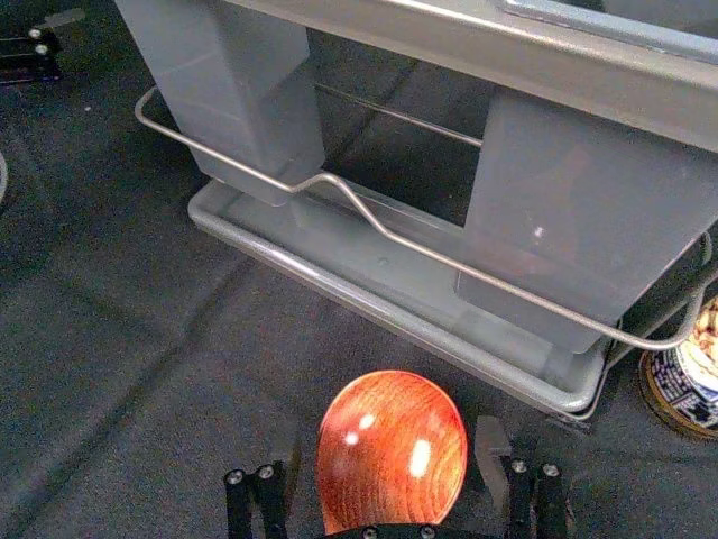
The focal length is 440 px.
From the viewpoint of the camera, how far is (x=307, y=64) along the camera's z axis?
184 millimetres

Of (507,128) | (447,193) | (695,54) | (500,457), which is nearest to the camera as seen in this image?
(695,54)

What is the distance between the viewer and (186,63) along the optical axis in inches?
6.49

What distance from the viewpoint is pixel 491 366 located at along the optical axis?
7.88 inches

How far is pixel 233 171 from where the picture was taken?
21.1 cm

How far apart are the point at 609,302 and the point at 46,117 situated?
1.283ft

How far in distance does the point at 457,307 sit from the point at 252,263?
117 millimetres

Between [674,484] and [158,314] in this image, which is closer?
[674,484]

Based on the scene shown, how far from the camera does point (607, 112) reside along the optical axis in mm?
84

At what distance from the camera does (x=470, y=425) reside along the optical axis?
0.205 m

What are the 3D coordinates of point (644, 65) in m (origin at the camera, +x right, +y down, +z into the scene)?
(0.049, -0.035, 0.075)

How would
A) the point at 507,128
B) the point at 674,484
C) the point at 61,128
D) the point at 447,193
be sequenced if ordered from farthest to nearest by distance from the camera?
the point at 61,128
the point at 447,193
the point at 674,484
the point at 507,128

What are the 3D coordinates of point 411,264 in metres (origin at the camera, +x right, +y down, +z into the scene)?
(0.029, -0.003, 0.241)

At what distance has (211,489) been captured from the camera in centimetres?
19.8

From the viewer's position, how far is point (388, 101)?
32.9cm

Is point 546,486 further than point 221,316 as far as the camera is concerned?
No

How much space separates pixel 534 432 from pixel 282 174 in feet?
0.544

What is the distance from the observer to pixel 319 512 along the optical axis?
194mm

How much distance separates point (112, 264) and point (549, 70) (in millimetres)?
256

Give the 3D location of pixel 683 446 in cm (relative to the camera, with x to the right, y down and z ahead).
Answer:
(14.3, 7.7, 19.3)

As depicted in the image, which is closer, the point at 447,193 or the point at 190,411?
the point at 190,411

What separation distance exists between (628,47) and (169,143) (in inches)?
11.74

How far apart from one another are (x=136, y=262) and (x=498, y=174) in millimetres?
219
